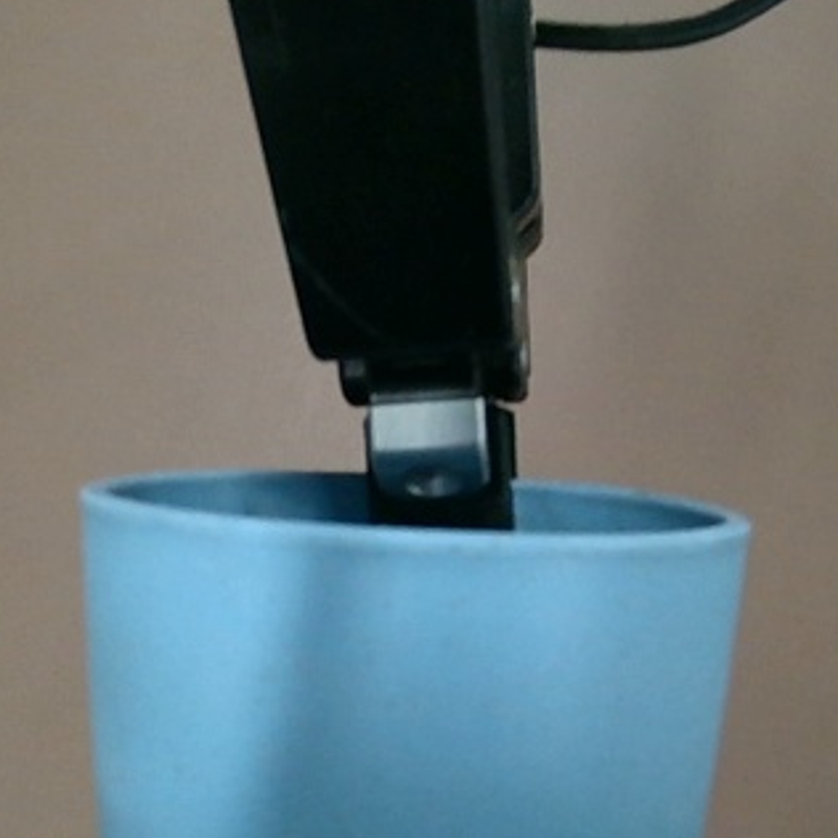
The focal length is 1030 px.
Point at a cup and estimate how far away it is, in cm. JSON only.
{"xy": [404, 759], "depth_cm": 9.8}
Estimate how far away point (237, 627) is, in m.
0.097
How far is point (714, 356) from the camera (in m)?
0.742
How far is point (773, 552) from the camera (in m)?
0.703
